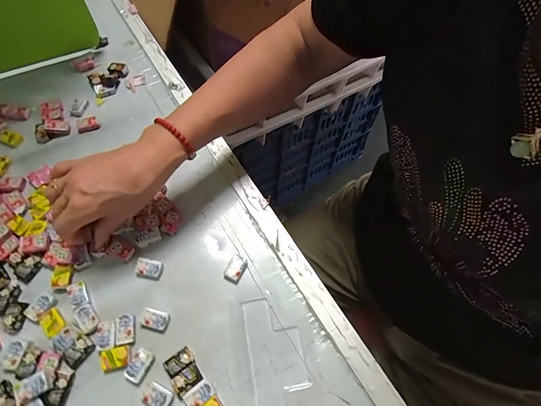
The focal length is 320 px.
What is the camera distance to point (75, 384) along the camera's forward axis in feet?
0.967

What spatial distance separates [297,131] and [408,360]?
1.963ft

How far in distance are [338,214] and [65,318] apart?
35.5cm

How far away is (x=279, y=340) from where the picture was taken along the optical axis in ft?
1.040

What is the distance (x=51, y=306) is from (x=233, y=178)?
9.15 inches

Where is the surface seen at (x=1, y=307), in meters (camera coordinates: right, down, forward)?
(-0.266, 0.103, 0.317)

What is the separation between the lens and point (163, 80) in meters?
0.486

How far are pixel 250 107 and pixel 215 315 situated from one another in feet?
0.713

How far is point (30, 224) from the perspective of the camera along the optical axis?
359 mm

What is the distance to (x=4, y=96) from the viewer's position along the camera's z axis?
481 mm

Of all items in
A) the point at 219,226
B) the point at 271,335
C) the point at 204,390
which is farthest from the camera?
the point at 219,226

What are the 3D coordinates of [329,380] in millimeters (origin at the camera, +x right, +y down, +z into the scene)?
(56, 166, 302)

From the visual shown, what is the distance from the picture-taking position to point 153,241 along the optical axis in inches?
13.90

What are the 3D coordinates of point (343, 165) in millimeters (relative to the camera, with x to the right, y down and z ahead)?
(275, -141, 1216)

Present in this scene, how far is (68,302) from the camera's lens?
324 mm

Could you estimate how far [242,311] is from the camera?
32.7 cm

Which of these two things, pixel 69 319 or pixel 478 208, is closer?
pixel 478 208

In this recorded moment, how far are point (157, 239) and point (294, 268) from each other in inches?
6.05

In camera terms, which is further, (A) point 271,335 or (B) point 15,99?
(B) point 15,99

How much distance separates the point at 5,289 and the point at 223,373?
23.6cm

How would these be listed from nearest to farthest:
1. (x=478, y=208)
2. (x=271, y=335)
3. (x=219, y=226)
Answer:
(x=478, y=208) → (x=271, y=335) → (x=219, y=226)

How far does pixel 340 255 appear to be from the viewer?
0.457 meters

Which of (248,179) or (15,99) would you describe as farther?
(15,99)
